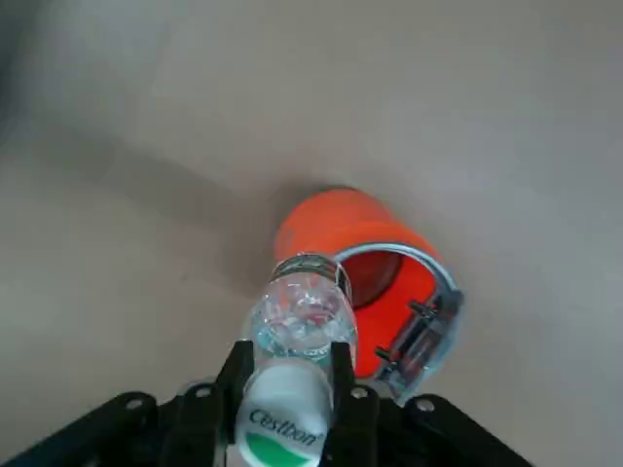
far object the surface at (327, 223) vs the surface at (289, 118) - The surface at (289, 118)
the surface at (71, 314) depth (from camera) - 533 mm
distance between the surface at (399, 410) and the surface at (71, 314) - 566 mm
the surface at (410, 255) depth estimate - 331 mm
